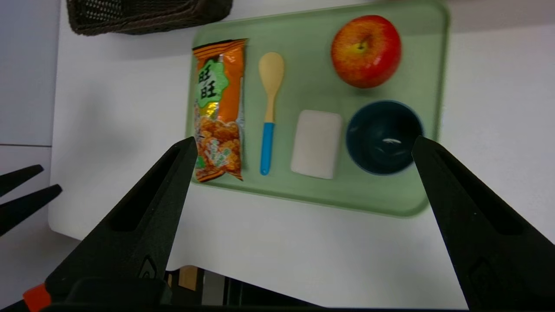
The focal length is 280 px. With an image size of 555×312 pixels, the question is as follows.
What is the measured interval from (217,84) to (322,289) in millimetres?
325

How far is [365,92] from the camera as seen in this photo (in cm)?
36.7

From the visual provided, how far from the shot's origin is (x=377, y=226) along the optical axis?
35.9cm

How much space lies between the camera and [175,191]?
9.5 centimetres

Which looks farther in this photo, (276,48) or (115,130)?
(115,130)

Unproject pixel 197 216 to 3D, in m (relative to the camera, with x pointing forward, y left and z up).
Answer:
(0.480, 0.140, -0.100)

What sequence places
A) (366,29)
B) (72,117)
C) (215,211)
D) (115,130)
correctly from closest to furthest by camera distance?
(366,29) < (215,211) < (115,130) < (72,117)

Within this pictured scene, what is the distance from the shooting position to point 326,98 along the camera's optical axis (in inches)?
15.31

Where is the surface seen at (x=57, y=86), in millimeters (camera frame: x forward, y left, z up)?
(662, 528, 170)

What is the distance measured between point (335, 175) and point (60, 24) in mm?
742

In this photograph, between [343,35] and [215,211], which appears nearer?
[343,35]

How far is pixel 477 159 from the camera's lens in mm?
316

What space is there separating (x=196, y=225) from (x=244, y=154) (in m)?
0.153

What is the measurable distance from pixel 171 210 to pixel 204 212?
1.320ft

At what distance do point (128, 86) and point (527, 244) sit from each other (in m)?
0.632

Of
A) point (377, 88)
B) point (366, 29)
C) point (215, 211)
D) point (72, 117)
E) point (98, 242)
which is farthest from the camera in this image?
point (72, 117)

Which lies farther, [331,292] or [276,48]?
[276,48]

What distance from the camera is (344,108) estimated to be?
0.378 m

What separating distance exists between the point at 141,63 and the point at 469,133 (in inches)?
21.95

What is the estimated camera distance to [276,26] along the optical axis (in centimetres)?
42.2

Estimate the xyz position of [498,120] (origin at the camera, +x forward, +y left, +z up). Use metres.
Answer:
(0.308, -0.242, 0.041)

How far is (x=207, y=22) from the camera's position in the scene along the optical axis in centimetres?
45.7

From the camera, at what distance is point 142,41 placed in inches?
21.42
